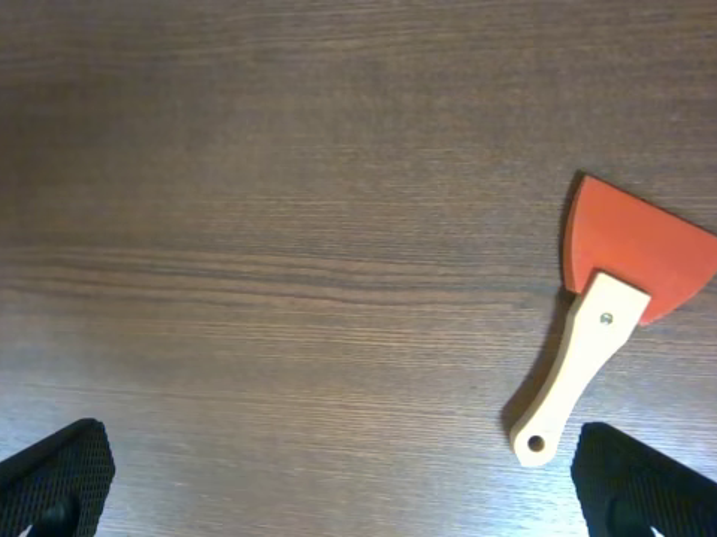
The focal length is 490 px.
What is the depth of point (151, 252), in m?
0.354
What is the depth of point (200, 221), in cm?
34.9
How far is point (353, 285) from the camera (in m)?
0.334
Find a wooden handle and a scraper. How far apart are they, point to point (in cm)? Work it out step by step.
Wooden handle: pixel (605, 312), depth ≈ 29.6 cm
Scraper: pixel (643, 258), depth ≈ 29.8 cm
Offset across the image ≈ 4.1 cm
Depth offset = 29.8 − 29.6 = 0.2 cm
Distance = √(offset across the image² + depth offset²) = √(4.1² + 0.2²) = 4.1 cm
